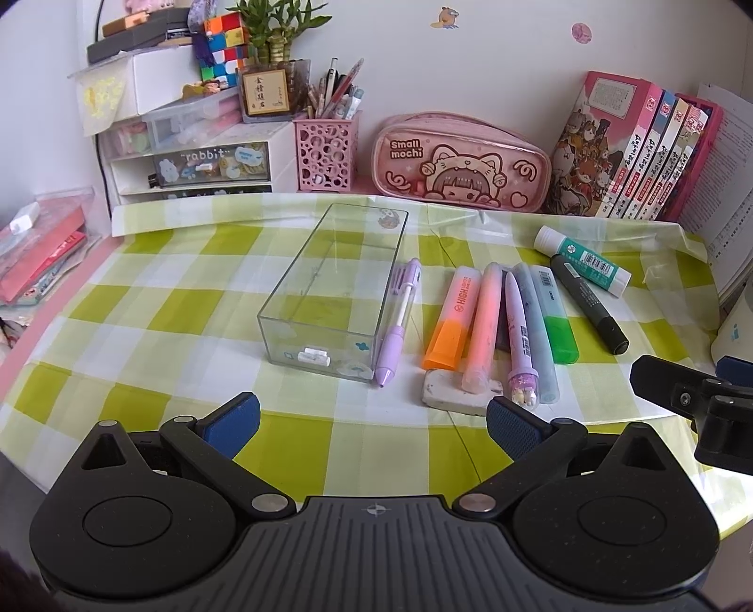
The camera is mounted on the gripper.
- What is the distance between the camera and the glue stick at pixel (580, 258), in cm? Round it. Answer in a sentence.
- The camera is separated from the glue stick at pixel (580, 258) by 32 centimetres.
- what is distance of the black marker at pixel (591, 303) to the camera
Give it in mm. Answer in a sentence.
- Seen from the camera, the black marker at pixel (591, 303) lies at a depth of 277 millimetres.
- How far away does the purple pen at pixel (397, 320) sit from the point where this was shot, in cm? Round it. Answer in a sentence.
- The purple pen at pixel (397, 320) is at a depth of 26 centimetres.
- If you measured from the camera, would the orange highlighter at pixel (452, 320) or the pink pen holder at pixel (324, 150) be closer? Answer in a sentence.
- When the orange highlighter at pixel (452, 320) and the pink pen holder at pixel (324, 150) are compared by distance to the camera, the closer is the orange highlighter.
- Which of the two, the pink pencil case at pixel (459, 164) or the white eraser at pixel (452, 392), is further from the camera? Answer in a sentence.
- Out of the pink pencil case at pixel (459, 164) and the white eraser at pixel (452, 392), the one further from the camera is the pink pencil case.
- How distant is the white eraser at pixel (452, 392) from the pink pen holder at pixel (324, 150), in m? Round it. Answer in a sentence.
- The pink pen holder at pixel (324, 150) and the white eraser at pixel (452, 392) sit about 0.34 metres from each other.
